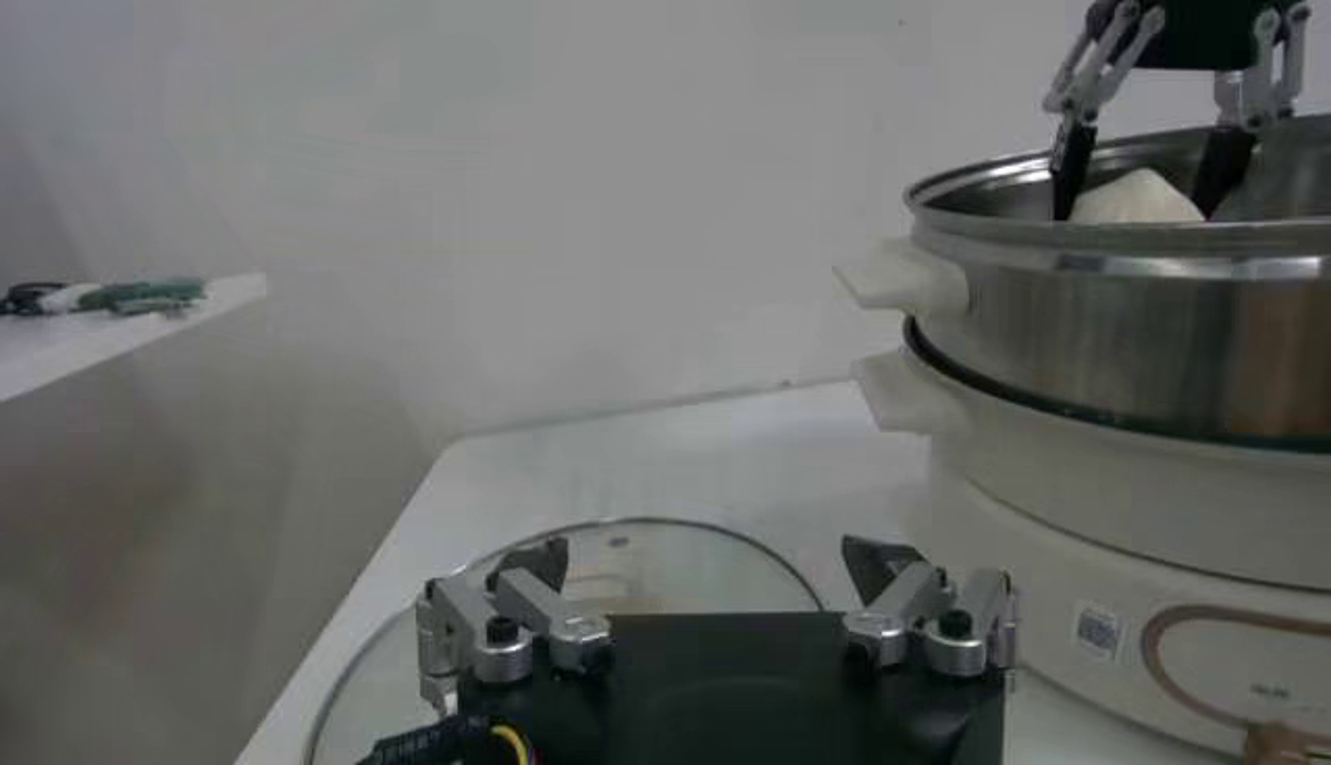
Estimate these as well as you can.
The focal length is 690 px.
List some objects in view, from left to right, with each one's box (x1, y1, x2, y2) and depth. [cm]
1. glass lid: [306, 520, 821, 765], 38.6 cm
2. white electric steamer pot: [838, 156, 1331, 753], 23.8 cm

